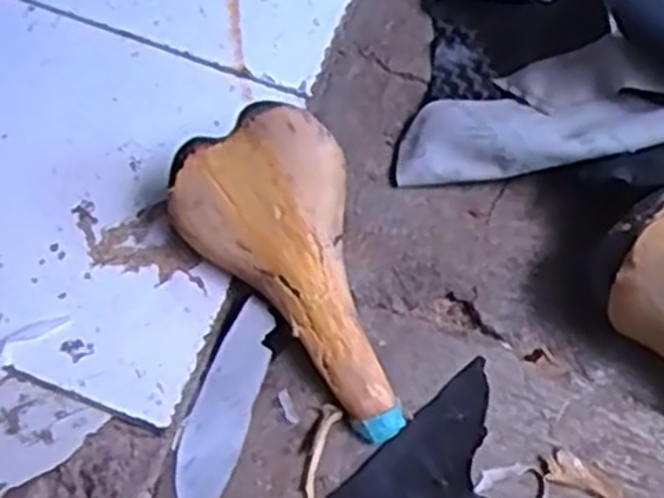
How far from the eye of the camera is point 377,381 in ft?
2.10

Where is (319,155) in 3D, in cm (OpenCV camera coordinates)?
(-0.9, -6.8, 63.7)

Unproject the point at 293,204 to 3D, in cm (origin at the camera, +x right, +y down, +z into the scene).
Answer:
(-2.8, -3.2, 64.1)

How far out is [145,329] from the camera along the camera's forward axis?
2.180 ft

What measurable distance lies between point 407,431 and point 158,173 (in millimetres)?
281

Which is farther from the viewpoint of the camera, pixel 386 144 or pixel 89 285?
pixel 386 144

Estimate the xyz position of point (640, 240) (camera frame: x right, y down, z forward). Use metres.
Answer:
(0.208, -0.006, 0.612)

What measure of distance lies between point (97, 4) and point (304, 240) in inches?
11.55

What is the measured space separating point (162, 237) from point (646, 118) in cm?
37.6

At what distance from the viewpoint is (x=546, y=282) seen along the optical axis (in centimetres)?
70.3

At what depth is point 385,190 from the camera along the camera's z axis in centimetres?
72.6

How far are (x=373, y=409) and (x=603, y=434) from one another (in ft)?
0.57

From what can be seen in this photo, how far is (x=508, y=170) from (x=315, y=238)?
170 mm

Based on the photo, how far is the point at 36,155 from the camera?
0.70 m

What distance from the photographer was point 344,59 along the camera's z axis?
76.4cm

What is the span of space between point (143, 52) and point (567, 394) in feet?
1.45

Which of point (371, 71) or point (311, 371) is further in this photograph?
point (371, 71)

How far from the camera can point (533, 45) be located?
73.7 centimetres

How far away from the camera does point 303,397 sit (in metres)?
0.66

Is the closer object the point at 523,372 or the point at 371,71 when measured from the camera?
the point at 523,372

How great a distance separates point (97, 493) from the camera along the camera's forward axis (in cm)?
64.0
